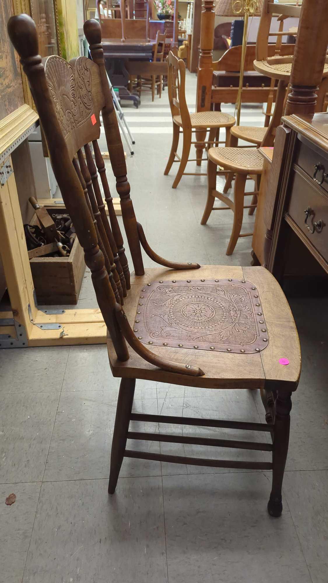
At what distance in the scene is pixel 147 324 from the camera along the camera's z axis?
1118 mm

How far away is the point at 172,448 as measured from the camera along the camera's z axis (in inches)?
54.6

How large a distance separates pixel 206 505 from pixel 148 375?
20.5 inches

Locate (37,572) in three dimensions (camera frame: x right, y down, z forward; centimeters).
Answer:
(-32, 71, 106)

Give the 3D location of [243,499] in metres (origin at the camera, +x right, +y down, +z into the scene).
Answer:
(0.23, 0.61, 1.23)

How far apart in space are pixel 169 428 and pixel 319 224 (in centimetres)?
83

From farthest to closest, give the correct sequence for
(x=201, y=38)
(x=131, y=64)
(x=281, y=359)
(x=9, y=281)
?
(x=131, y=64) → (x=201, y=38) → (x=9, y=281) → (x=281, y=359)

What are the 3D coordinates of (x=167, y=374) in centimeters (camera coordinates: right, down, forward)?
(1, 19, 95)

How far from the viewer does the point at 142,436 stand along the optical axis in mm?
1210

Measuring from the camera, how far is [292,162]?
144 centimetres

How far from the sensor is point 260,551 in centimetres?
111

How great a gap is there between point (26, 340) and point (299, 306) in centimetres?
131

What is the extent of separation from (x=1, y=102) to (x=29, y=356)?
0.99m

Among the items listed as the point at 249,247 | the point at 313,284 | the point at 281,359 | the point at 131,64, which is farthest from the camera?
the point at 131,64

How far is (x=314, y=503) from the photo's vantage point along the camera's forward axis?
1219 mm

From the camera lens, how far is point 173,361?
97 centimetres

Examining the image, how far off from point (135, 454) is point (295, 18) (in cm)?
874

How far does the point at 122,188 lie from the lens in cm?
118

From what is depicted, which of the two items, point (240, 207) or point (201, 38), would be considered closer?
point (240, 207)

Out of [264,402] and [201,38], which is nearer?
[264,402]

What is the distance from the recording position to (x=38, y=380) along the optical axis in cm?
164

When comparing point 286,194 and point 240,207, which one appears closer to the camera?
point 286,194

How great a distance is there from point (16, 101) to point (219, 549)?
5.61 feet
